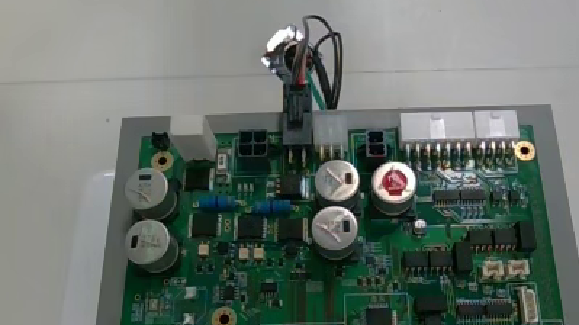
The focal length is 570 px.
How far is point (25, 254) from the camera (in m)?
0.379
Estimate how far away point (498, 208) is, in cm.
23.8
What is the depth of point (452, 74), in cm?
43.2
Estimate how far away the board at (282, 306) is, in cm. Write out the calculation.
True span ≈ 17.3 cm
Endpoints: (122, 309), (560, 301)
Apparent span = √((560 − 122)² + (309 − 301)²) = 438 px
Distance from the camera = focal length × true span ÷ apparent span = 570 × 17.3 ÷ 438 = 22.5 cm
